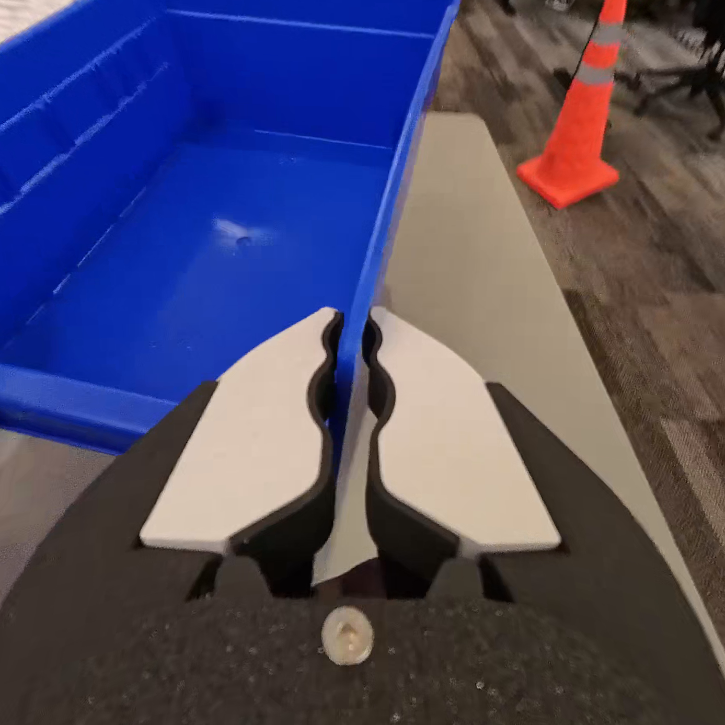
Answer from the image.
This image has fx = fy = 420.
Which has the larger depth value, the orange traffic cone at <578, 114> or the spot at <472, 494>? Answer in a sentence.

The orange traffic cone at <578, 114> is further away.

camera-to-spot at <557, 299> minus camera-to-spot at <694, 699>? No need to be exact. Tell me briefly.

14 in.

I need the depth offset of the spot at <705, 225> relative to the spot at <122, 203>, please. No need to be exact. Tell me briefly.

Roughly 57 in.

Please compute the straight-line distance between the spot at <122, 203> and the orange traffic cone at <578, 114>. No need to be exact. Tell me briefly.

70 in or so.

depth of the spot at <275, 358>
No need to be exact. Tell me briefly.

Roughly 4 in.

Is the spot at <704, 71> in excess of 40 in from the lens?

Yes

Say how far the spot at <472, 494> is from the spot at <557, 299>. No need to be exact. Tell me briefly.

Straight line: 15 in.

